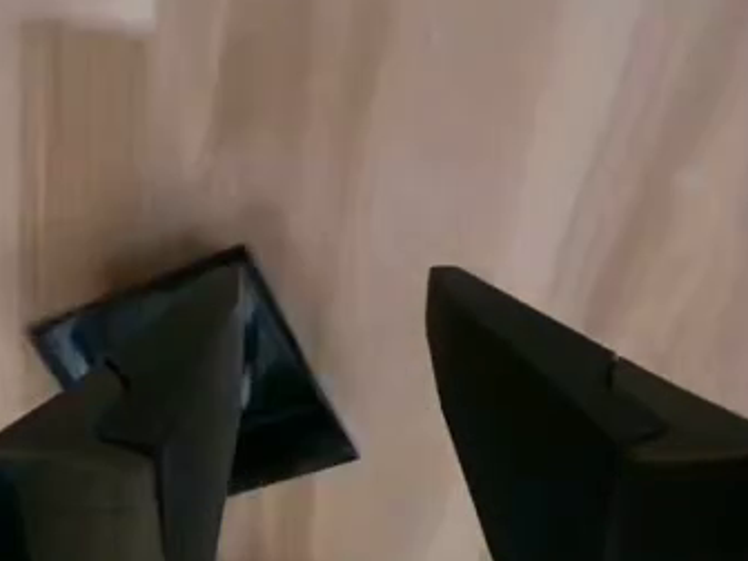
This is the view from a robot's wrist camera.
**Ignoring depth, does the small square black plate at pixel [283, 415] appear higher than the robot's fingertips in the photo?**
No

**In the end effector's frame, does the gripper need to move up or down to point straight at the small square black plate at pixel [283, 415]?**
Down

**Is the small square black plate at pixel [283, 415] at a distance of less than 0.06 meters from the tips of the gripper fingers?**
No

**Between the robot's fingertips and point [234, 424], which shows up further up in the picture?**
The robot's fingertips

